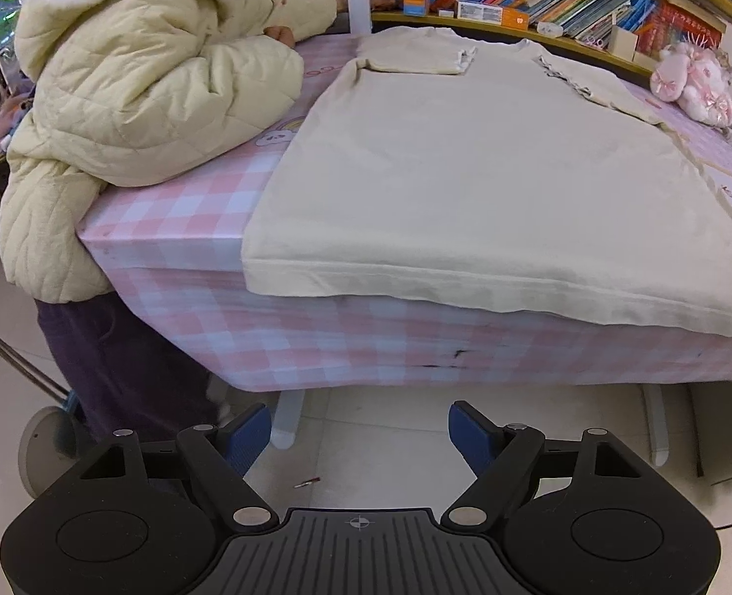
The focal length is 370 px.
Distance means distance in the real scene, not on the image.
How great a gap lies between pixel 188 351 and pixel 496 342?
289mm

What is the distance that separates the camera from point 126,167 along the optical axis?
236 millimetres

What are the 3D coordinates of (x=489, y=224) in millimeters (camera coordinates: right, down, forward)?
(79, -48, 226)

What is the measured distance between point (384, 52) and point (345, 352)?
41.5 cm

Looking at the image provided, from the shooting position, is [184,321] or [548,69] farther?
[548,69]

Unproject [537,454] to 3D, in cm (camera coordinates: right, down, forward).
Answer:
(4.4, 3.9, 8.0)

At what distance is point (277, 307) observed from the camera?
0.908ft

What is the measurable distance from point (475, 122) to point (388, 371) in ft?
0.830

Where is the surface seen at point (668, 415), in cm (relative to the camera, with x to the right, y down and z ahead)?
(89.8, 33.0, 77.4)

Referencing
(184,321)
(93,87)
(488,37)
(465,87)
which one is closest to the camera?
(93,87)

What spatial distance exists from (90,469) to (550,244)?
252 mm

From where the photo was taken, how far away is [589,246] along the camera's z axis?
216 millimetres

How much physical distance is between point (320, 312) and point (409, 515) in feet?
0.730

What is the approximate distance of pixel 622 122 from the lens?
358 millimetres

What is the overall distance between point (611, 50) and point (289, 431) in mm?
1157

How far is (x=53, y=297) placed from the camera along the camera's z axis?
25.7cm

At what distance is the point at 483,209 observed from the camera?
234mm

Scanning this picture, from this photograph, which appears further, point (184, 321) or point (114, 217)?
point (184, 321)

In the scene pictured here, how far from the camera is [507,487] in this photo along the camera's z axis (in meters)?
0.067

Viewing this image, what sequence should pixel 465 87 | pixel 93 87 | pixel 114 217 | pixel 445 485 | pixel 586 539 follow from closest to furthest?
1. pixel 586 539
2. pixel 93 87
3. pixel 114 217
4. pixel 465 87
5. pixel 445 485

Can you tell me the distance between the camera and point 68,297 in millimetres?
267

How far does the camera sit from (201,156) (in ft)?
0.881

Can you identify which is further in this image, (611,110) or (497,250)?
(611,110)
